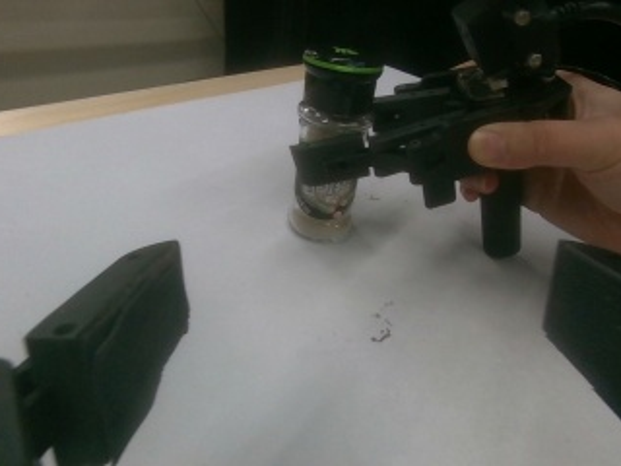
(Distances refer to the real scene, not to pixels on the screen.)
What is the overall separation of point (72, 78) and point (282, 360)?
1513 mm

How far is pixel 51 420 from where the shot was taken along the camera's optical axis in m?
0.063

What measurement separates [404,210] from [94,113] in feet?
1.065

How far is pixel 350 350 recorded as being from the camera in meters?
0.198

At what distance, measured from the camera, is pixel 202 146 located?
1.136 ft

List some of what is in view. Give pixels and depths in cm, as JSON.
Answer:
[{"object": "jar", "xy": [326, 200], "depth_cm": 24.4}]

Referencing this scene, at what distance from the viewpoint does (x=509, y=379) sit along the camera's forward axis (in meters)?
0.195

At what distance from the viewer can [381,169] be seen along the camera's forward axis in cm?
21.0

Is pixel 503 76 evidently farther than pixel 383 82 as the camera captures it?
No

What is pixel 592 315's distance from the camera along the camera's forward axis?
0.253 ft

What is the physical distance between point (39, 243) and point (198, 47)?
5.281ft

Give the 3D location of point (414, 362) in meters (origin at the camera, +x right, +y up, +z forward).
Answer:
(0.049, -0.061, 0.197)

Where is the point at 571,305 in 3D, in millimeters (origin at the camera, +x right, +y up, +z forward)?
(53, -15, 83)

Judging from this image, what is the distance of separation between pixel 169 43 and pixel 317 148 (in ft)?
5.158

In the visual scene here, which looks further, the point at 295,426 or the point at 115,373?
the point at 295,426

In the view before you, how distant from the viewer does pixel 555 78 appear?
193mm

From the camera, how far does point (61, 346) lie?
0.201 feet

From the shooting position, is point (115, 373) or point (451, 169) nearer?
point (115, 373)
